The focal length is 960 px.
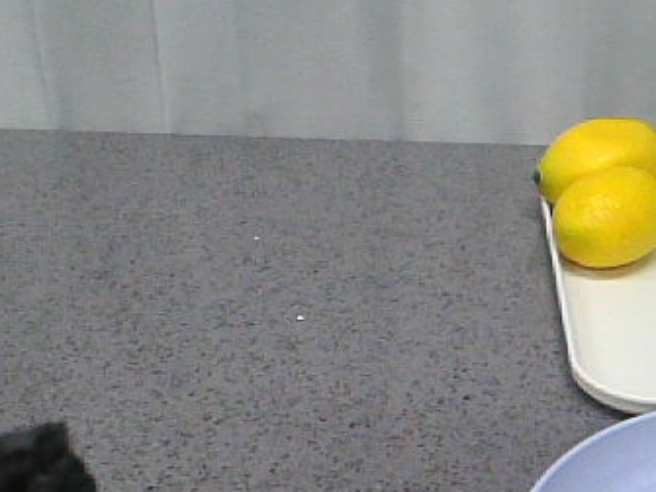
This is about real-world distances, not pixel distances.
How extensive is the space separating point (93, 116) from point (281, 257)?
271 millimetres

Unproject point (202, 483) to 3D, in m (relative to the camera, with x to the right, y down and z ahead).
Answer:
(-0.051, 0.097, 0.398)

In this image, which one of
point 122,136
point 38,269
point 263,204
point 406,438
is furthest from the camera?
point 122,136

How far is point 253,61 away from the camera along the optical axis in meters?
0.74

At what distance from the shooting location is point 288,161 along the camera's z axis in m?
0.72

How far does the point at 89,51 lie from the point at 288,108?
152mm

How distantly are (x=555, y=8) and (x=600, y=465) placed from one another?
43.3 centimetres

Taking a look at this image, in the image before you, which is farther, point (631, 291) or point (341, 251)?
point (341, 251)

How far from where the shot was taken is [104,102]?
2.523ft

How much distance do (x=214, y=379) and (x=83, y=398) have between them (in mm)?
59

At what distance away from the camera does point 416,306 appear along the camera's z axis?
1.709 feet

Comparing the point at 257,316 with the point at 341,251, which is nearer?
the point at 257,316

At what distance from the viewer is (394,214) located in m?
0.63

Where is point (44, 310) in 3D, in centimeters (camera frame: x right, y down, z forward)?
(-15.0, 3.5, 53.1)

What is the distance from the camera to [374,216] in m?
0.63

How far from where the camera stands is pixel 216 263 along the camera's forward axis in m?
0.57

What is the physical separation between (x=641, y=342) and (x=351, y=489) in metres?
0.18

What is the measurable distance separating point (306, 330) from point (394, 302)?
5.5 centimetres

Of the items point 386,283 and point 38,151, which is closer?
point 386,283

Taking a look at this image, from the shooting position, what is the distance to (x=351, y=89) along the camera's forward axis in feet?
2.44

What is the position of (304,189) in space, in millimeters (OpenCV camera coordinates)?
(-16, -39, 672)

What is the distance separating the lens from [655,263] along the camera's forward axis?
1.807 feet

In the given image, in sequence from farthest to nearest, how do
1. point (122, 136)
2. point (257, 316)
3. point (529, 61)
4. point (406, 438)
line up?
point (122, 136), point (529, 61), point (257, 316), point (406, 438)
